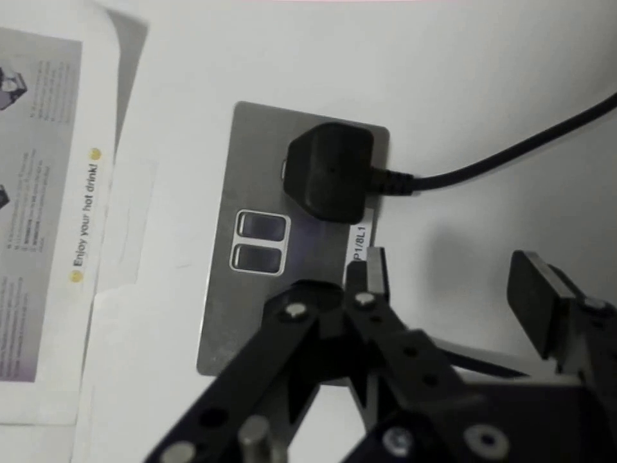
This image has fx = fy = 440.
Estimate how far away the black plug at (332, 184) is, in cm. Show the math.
Real size ≈ 4.7 cm
Endpoints: (305, 210), (373, 147)
Apparent size = √((373 − 305)² + (210 − 147)²) = 93 px
Depth = focal length × real size ÷ apparent size = 440 × 4.7 ÷ 93 = 22.2 cm
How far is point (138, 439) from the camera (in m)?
0.233
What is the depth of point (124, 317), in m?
0.230
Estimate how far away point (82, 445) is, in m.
0.228
